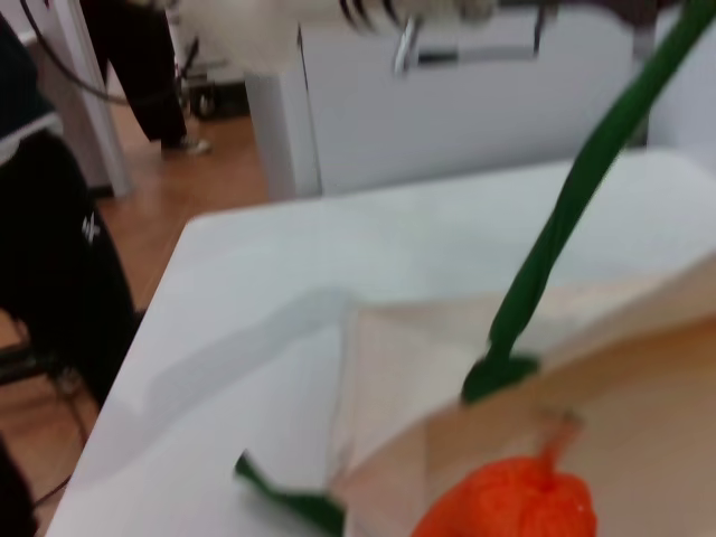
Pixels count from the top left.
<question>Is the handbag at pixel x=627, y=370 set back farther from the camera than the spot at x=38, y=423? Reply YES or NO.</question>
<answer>NO</answer>
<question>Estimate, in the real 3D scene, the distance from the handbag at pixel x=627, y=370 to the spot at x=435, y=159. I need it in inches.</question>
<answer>Just about 17.7 inches.</answer>
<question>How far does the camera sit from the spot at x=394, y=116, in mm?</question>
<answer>Estimated at 832 millimetres.</answer>
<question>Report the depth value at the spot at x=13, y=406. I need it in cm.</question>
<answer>182.2 centimetres.</answer>
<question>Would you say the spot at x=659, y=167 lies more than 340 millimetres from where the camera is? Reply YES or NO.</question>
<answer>YES</answer>
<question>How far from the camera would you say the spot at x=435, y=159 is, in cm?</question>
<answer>It's roughly 86.0 centimetres from the lens.</answer>
